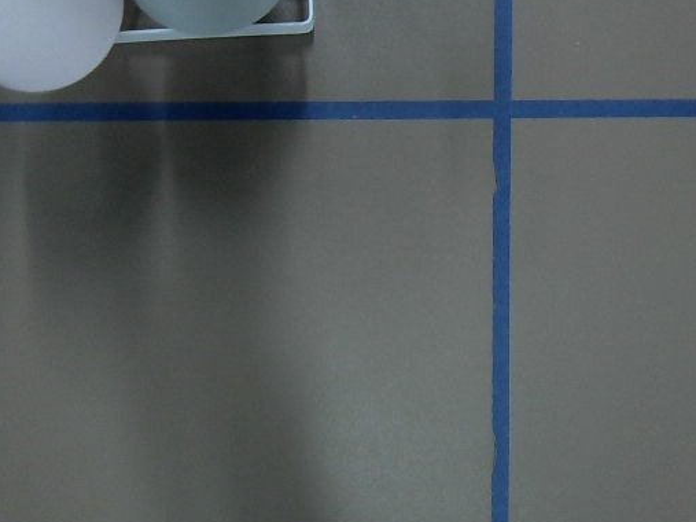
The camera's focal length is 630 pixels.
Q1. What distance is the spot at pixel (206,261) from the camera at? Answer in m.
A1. 0.35 m

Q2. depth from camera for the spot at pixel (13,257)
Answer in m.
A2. 0.35 m

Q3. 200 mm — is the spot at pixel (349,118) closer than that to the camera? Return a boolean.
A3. false

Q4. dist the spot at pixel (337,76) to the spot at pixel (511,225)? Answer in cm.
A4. 13 cm

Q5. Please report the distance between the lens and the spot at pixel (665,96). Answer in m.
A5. 0.35 m

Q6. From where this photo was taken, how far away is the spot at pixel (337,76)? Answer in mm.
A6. 345 mm

